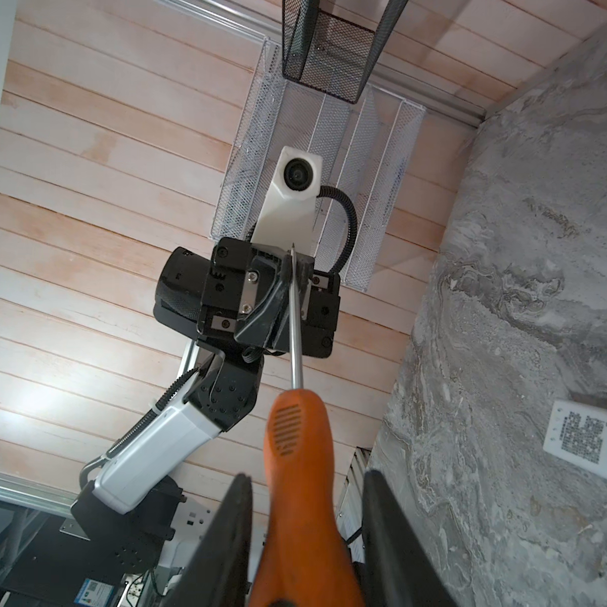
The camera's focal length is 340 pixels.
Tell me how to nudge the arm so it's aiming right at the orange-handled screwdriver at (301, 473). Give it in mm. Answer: 1 mm to the right, 9 mm up
